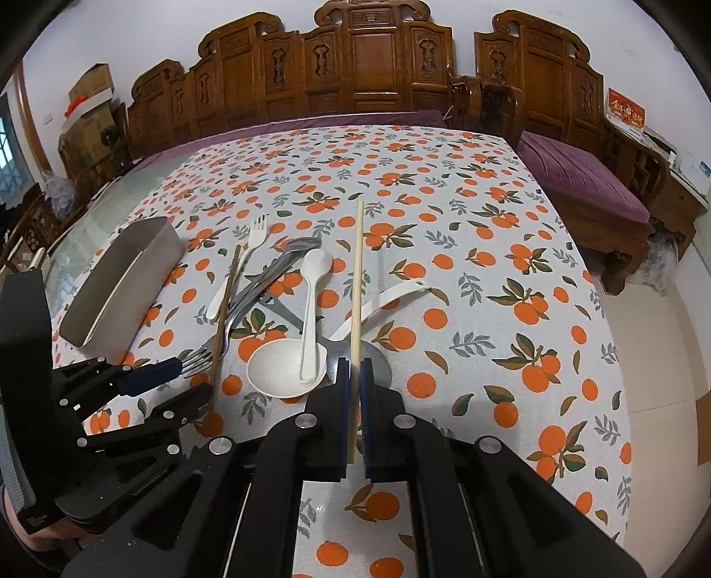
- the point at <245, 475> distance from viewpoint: 6.5 cm
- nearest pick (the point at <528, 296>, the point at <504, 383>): The point at <504, 383>
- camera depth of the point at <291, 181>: 40.6 cm
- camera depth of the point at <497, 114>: 64.1 cm
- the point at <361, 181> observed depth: 38.3 cm
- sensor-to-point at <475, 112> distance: 53.0 cm
